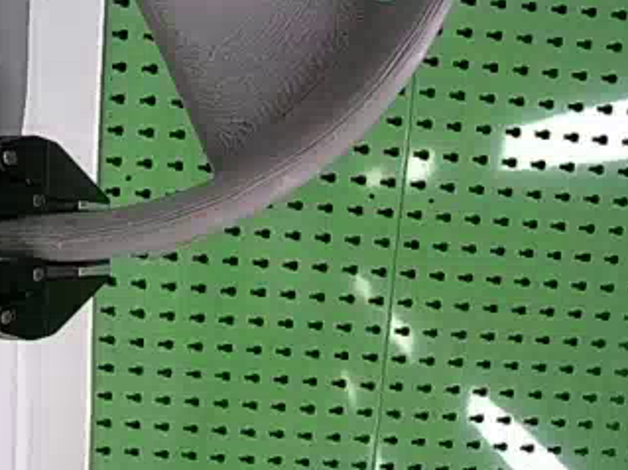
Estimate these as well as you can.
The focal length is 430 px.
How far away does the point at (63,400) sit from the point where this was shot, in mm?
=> ~631 millimetres
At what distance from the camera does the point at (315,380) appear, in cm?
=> ~71.3 centimetres
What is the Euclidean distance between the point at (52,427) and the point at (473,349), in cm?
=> ~68.6 centimetres
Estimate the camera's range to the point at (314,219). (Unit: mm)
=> ~694 millimetres
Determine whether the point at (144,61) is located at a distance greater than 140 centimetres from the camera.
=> no
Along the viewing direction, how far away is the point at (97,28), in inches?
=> ~23.6 inches
